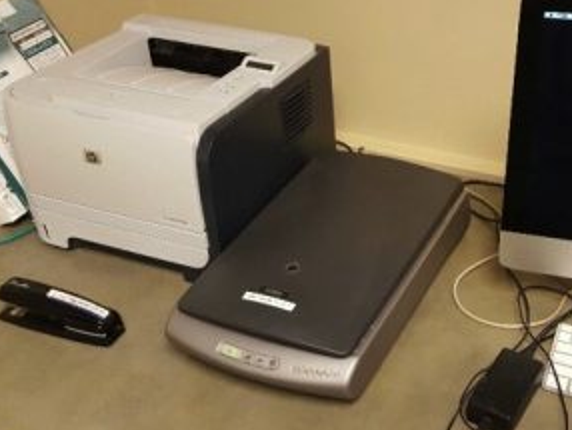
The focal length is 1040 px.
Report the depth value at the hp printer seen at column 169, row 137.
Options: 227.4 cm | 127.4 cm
127.4 cm
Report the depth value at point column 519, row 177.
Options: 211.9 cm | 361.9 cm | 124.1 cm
124.1 cm
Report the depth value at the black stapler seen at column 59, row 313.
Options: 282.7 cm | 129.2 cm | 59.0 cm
129.2 cm
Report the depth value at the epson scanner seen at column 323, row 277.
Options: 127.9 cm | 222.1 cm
127.9 cm
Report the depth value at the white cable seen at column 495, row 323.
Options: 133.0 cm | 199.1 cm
133.0 cm
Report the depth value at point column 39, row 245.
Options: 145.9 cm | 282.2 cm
145.9 cm
